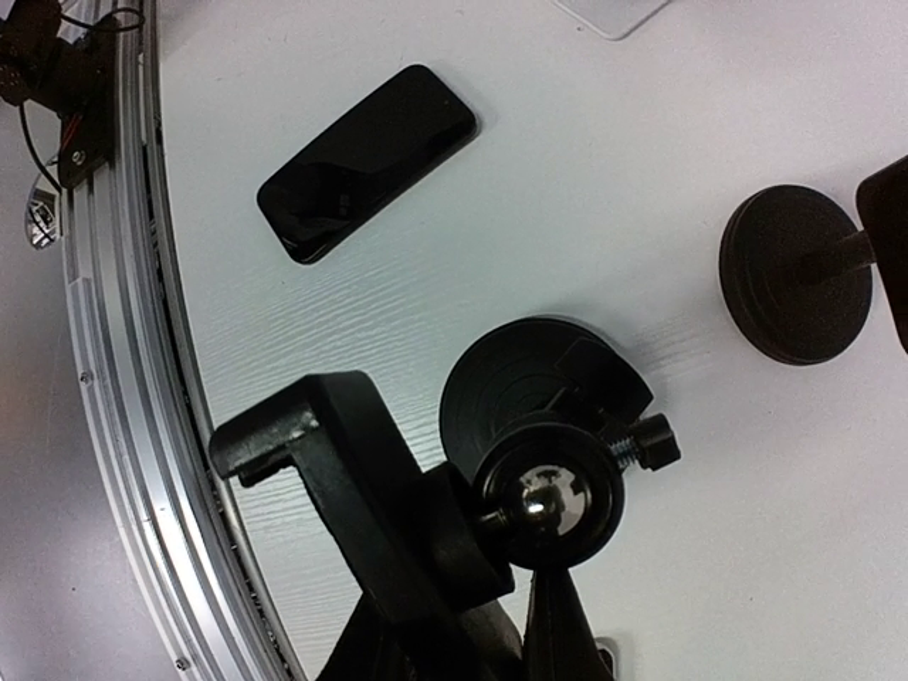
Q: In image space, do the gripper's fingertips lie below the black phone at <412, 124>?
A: Yes.
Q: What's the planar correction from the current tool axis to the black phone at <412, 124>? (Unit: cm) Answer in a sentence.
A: It's 1.7 cm to the left and 8.3 cm up in the gripper's frame.
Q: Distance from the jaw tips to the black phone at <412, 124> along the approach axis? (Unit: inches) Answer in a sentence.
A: Ignoring sideways offset, the black phone at <412, 124> is ahead of the fingertips along the approach axis by 10.4 in.
